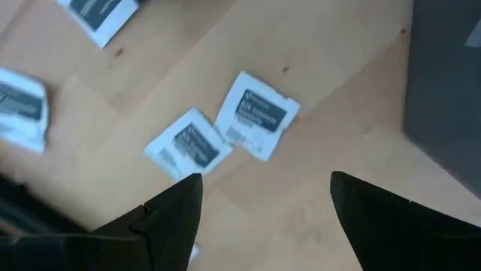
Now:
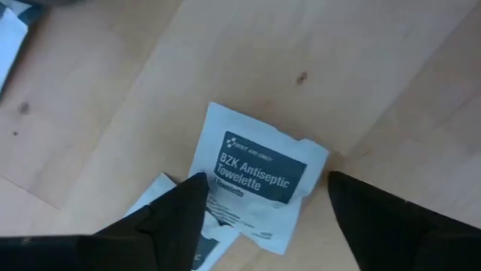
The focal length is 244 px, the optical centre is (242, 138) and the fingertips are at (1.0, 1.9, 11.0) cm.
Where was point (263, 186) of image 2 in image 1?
[262, 121]
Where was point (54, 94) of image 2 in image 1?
[140, 48]
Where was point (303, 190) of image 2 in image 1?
[283, 125]
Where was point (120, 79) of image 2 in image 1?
[181, 46]
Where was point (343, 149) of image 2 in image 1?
[307, 107]
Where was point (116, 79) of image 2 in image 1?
[179, 45]
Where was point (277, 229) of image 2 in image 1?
[266, 146]
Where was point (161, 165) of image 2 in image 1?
[197, 101]
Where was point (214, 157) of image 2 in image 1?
[237, 103]
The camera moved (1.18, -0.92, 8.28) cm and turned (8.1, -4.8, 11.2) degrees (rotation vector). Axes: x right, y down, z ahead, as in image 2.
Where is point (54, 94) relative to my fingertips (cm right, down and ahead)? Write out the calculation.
Same point in image 1: (140, 48)
Lens distortion: small
Without the rotation = (140, 48) rotated by (-8.1, 4.8, -11.2) degrees = (155, 105)
Parallax in x = 155 - 54 = 101 px
Pixels from centre = 155 - 242 = -87 px
Depth = (focal length * move right - pixels from centre * move ahead) / parallax = (244 * 1.18 - (-87) * 8.28) / 101 = (287.92 - (-720.36)) / 101 = 1008.28 / 101 = 10.0 cm
Right of the camera = (x - centre x) * depth / focal length = (54 - 242) * 10.0 / 244 = -7.7 cm
Down from the camera = (y - centre y) * depth / focal length = (94 - 138) * 10.0 / 244 = -1.8 cm
Offset = (right, down, depth) - fingertips = (-7.7, -1.8, 10.0) - (1.0, 1.9, 11.0) = (-8.7, -3.7, -1.0) cm
Would the fingertips close on that exact spot? no
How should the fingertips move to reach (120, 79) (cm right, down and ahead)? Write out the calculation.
Same point in image 1: (181, 46)
Lens distortion: small
Without the rotation = (181, 46) rotated by (-8.1, 4.8, -11.2) degrees = (192, 95)
Parallax in x = 192 - 120 = 72 px
Pixels from centre = 192 - 242 = -50 px
Depth = (focal length * move right - pixels from centre * move ahead) / parallax = (244 * 1.18 - (-50) * 8.28) / 72 = (287.92 - (-414)) / 72 = 701.92 / 72 = 9.7 cm
Right of the camera = (x - centre x) * depth / focal length = (120 - 242) * 9.7 / 244 = -4.8 cm
Down from the camera = (y - centre y) * depth / focal length = (79 - 138) * 9.7 / 244 = -2.3 cm
Offset = (right, down, depth) - fingertips = (-4.8, -2.3, 9.7) - (1.0, 1.9, 11.0) = (-5.8, -4.2, -1.3) cm
Would the fingertips close on that exact spot? no
